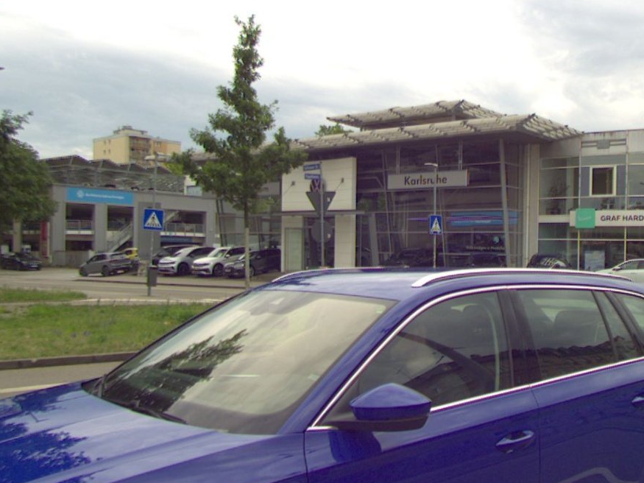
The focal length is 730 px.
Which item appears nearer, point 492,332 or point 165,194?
point 492,332

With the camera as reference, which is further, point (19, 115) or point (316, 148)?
point (316, 148)

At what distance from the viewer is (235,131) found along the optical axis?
1637 centimetres

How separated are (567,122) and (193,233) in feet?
175

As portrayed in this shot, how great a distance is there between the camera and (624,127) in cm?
3349

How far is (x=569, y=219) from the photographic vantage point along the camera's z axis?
34973 millimetres

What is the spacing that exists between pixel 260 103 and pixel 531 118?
17760 mm

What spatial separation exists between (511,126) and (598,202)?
6.91 meters

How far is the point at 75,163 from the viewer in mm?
72525

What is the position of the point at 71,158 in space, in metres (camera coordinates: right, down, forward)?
(-23.65, -7.55, 71.42)

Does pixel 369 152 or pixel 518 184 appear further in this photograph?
pixel 369 152

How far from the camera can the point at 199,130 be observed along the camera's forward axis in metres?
17.6

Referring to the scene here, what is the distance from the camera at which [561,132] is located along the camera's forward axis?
3459 centimetres

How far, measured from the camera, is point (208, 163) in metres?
17.6

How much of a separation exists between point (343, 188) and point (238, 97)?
22.9m

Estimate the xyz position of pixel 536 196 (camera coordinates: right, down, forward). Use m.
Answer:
(10.89, -2.19, 36.16)

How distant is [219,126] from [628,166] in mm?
23421

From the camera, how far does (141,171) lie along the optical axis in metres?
76.4

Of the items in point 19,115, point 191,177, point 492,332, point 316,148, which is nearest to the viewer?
point 492,332

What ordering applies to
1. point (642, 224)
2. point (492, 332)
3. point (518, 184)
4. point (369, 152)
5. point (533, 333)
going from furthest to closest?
point (369, 152), point (518, 184), point (642, 224), point (492, 332), point (533, 333)

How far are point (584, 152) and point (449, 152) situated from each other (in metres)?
10.5

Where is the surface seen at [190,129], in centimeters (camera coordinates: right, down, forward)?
(-306, -252, 1756)

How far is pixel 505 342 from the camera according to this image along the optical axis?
13.8ft
